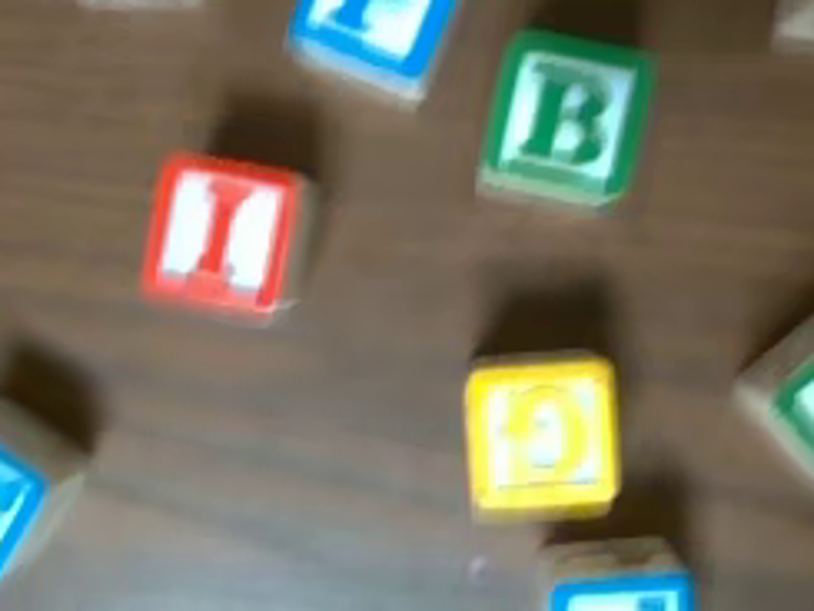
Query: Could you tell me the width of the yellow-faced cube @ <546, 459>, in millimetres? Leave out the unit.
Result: 31
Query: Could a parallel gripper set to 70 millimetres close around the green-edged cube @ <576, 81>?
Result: yes
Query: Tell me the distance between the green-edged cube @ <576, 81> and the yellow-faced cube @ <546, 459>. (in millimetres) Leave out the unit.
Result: 79
